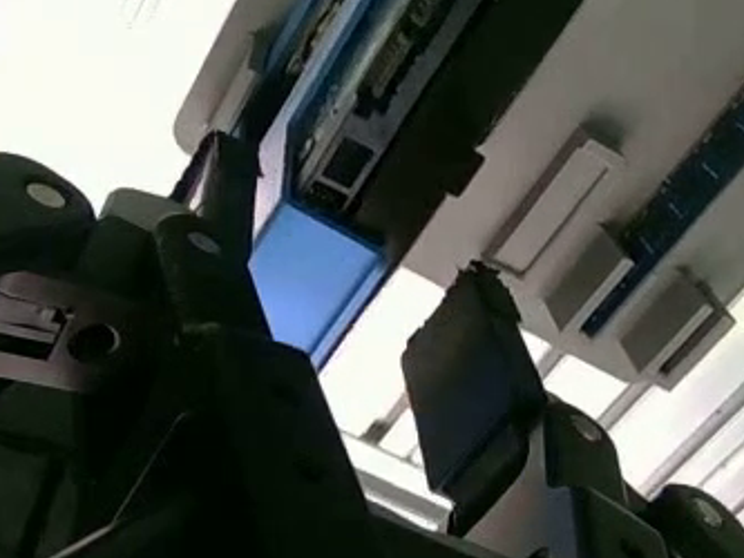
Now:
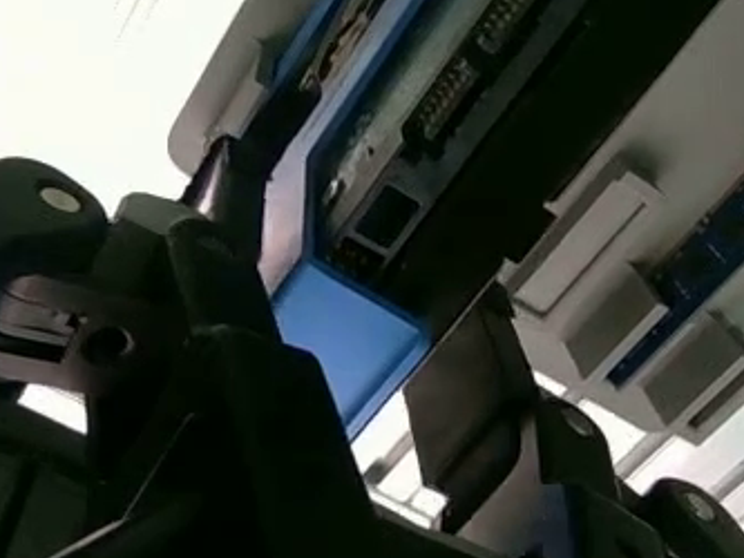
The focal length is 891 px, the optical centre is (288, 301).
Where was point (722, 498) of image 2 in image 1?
[703, 445]
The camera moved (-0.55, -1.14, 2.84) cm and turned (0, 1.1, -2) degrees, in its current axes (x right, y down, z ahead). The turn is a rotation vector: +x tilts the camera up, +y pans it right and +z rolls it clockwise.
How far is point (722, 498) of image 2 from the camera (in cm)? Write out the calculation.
Match in image 1: (703, 445)
Lens distortion: small
Corrected for the turn = (703, 445) rotated by (0, -1.1, 2) degrees = (677, 458)
Disparity in x = 677 - 722 = -45 px
Pixels from centre = 677 - 288 = 389 px
Depth = (focal length × move right - pixels from centre × move ahead) / disparity = (891 × (-0.55) - 389 × 2.84) / (-45) = (-490.05 - 1104.76) / (-45) = -1594.81 / (-45) = 35.4 cm
